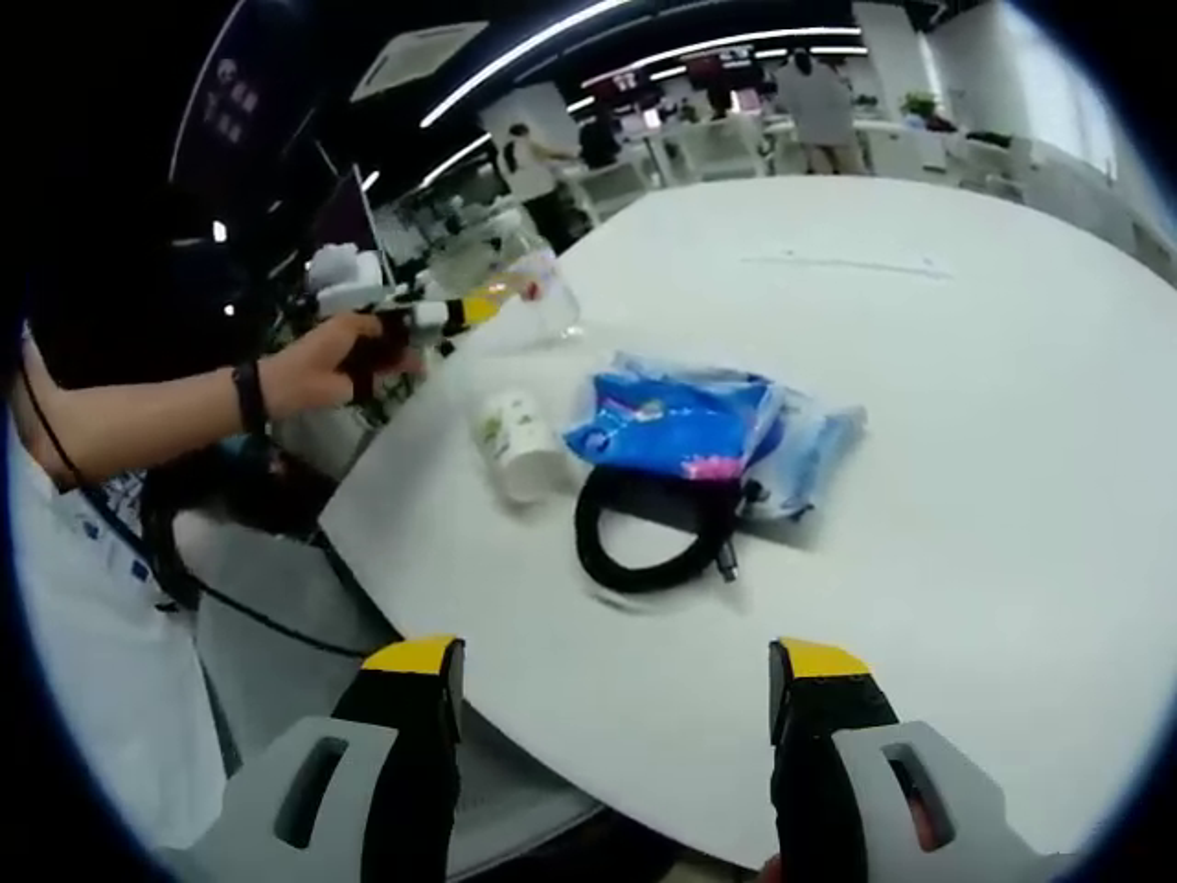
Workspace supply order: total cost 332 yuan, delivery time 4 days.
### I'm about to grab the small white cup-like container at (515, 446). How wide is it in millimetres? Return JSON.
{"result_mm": 59}

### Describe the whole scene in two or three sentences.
A white table in a busy indoor workspace holds a few items, including a blue packet, a cup and a black cable. A person's arm reaches in from the left holding a device with a yellow tip, while gripper jaws with yellow tips show at the bottom. Other people, chairs and long ceiling lights are visible in the background.

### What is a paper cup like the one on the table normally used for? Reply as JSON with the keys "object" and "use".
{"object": "paper cup", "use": "holding drinks"}

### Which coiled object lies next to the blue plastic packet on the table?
A coiled black cable lies next to the blue packet.

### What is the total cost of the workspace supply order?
The total cost of the order is 332 yuan.

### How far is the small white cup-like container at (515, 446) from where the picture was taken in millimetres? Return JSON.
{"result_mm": 282}

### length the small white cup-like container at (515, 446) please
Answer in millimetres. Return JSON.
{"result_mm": 99}

